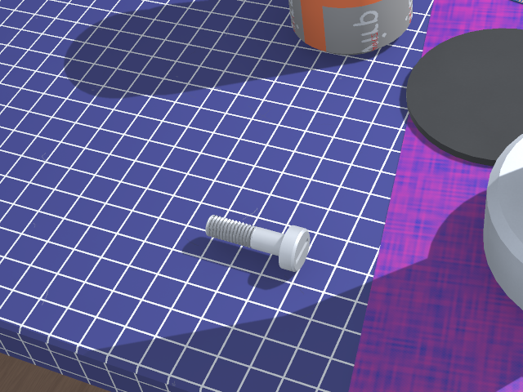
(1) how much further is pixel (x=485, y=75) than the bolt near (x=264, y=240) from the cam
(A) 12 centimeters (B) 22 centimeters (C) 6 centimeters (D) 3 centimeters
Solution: C
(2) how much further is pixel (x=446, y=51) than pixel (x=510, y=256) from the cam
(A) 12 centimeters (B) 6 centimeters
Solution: A
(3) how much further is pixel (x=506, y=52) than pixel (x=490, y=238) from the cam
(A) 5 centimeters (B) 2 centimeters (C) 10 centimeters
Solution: C
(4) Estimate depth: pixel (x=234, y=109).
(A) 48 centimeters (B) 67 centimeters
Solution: A
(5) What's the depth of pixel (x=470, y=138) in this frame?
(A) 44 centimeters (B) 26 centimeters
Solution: A
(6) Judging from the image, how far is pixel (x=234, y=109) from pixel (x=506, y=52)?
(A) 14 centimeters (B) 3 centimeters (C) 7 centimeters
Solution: A
